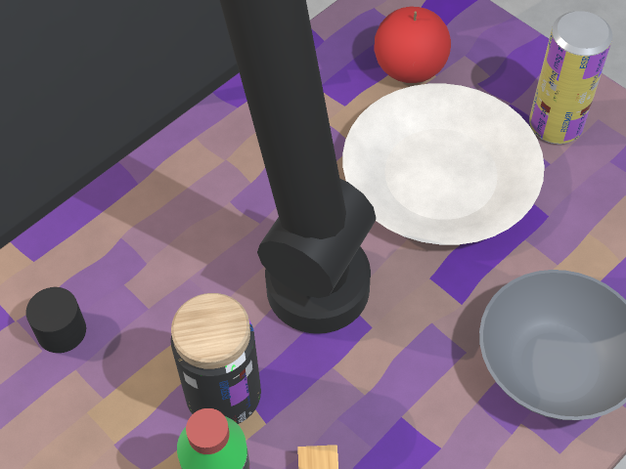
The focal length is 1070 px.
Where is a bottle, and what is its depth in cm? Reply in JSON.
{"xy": [212, 443], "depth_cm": 75.1}
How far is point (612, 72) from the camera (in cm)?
211.6
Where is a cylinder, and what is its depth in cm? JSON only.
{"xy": [56, 319], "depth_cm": 89.3}
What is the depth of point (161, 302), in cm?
94.6
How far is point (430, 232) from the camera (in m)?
0.96
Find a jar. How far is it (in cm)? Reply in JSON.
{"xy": [216, 356], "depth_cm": 77.9}
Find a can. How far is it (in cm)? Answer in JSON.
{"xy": [569, 76], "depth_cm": 95.2}
